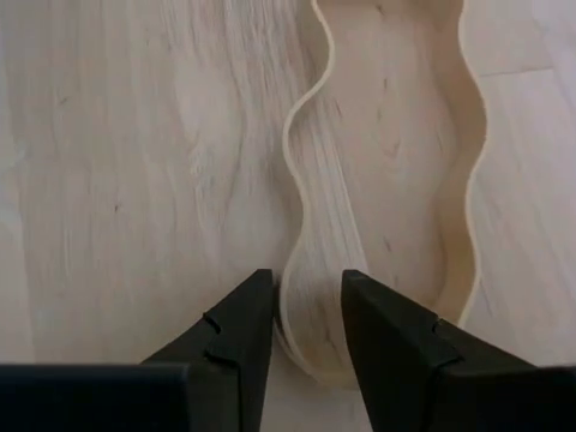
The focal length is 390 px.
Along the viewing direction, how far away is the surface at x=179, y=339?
~6.5 centimetres.
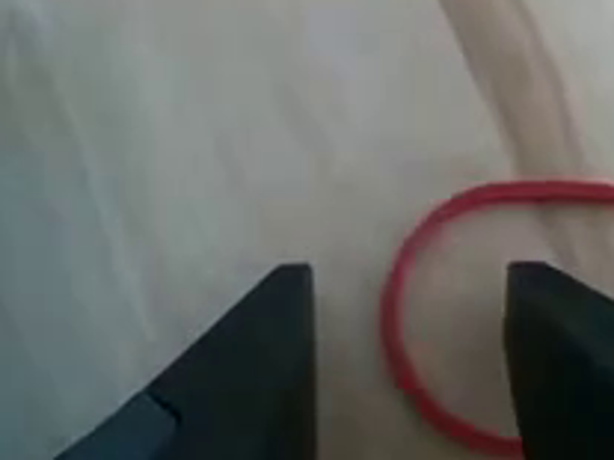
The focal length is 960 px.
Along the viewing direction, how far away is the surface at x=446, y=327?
~10.8 centimetres.
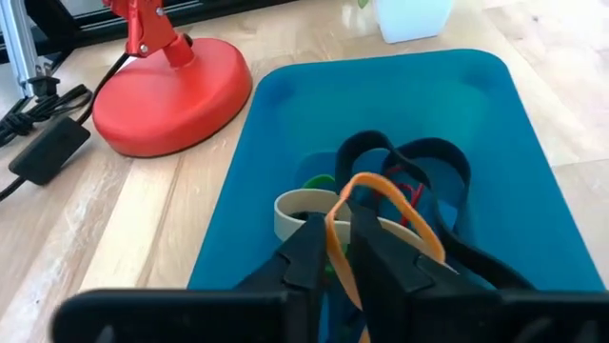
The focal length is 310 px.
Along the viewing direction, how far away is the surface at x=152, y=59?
~30.8 centimetres.
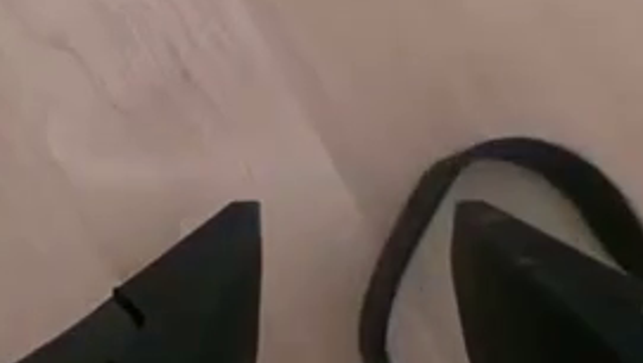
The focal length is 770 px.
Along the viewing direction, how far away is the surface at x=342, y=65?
~15.7 centimetres.
